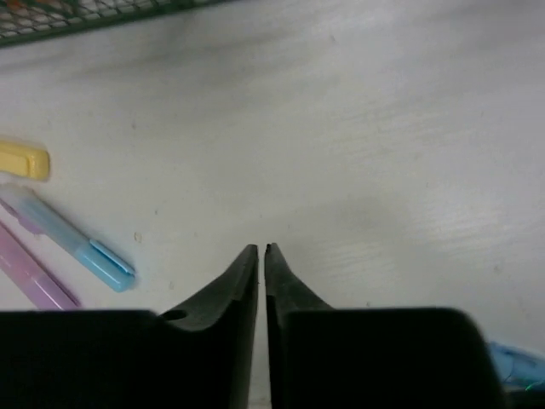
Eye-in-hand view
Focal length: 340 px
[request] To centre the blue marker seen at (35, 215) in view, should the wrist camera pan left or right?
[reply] Left.
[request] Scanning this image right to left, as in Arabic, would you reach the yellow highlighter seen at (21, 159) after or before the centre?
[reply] After.
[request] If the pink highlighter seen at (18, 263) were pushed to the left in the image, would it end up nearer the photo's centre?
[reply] No.
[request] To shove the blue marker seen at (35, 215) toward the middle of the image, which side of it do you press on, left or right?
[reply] Left.
